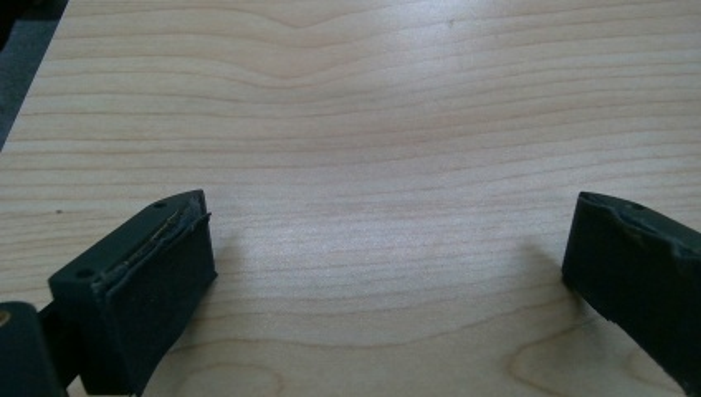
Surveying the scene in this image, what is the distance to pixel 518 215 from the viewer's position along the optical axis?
0.104 metres

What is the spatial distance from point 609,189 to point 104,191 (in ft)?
0.499

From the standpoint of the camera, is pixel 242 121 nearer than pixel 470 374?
No

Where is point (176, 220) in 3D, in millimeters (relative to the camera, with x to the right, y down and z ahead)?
(-35, 4, 72)

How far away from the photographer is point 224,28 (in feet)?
0.439

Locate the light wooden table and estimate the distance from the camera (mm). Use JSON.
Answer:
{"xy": [372, 100], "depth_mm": 120}

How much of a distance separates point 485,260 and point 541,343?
0.024 meters

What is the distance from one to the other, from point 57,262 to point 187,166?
44 mm

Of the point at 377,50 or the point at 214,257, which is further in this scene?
the point at 377,50

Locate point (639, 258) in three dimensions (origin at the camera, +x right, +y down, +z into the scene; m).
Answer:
(0.053, 0.011, 0.066)

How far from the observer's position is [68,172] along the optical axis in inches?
4.35

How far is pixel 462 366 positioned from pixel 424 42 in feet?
0.351

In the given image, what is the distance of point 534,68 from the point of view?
12.5 cm

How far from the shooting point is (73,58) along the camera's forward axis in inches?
5.08

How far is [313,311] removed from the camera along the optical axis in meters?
0.094

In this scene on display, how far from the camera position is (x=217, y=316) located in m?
0.093

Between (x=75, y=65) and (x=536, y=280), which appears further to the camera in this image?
(x=75, y=65)

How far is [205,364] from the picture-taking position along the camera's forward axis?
0.089 meters
